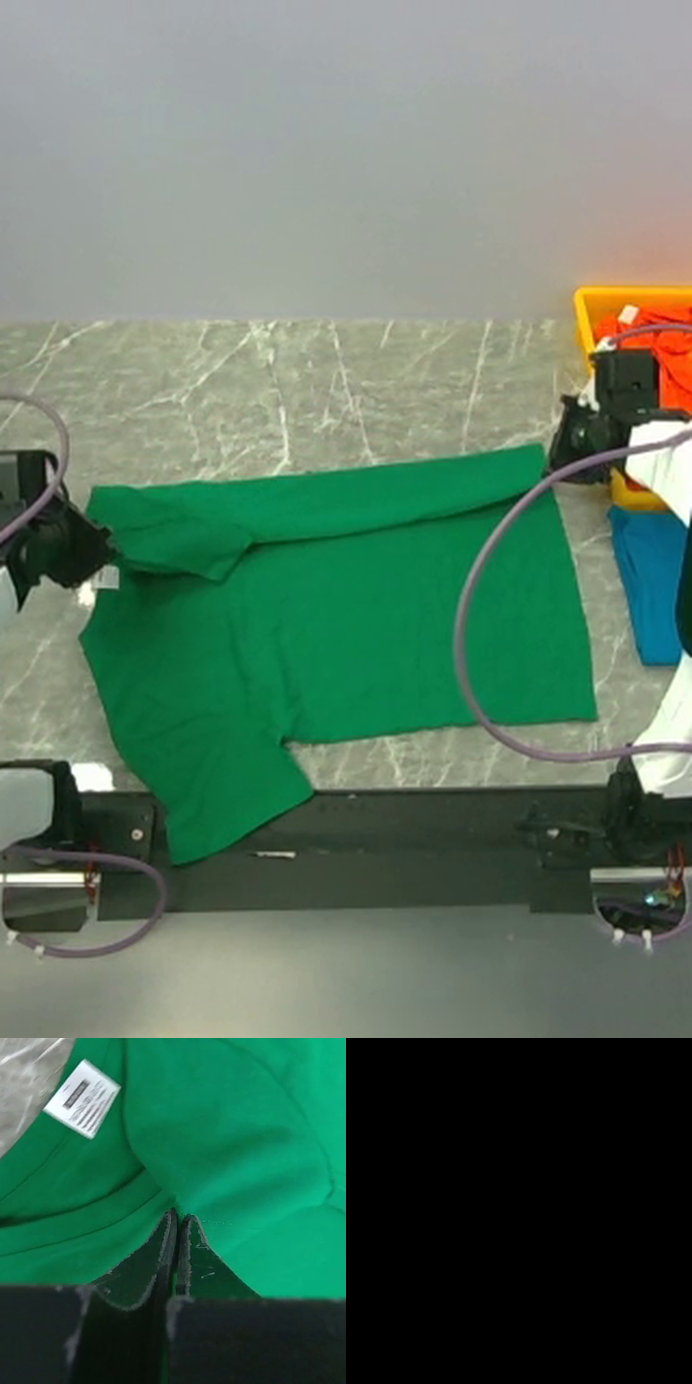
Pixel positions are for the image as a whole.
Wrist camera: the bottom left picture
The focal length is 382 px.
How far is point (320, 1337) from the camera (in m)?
0.031
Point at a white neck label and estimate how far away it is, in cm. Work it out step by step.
Location: (84, 1099)
Edges: (66, 1125), (105, 1075)
Size in the image = sqrt((105 - 66)^2 + (1125 - 1075)^2) = 63 px
Real size ≈ 3.2 cm
Depth = focal length * real size / size in the image = 382 * 3.2 / 63 = 19.4 cm
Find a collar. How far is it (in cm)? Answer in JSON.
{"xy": [82, 1215], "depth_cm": 21.7}
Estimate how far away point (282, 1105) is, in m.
0.254
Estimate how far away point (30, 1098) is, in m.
0.185
